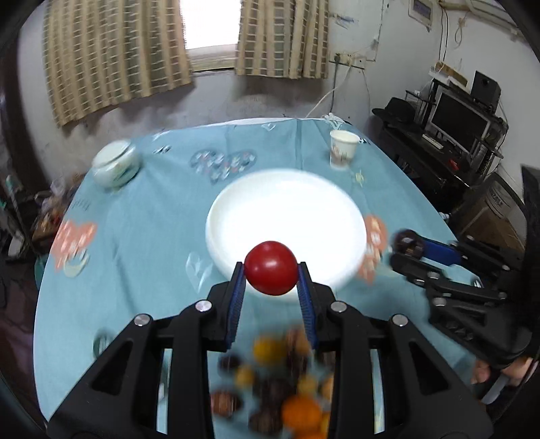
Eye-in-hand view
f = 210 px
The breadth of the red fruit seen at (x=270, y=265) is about twenty-nine millimetres.
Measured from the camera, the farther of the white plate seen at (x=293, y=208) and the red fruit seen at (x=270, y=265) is the white plate.
